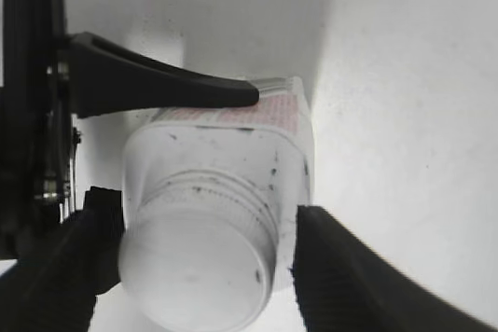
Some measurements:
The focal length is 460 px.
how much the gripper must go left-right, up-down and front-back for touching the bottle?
Approximately 0.5 centimetres to the right, 1.7 centimetres up and 0.3 centimetres forward.
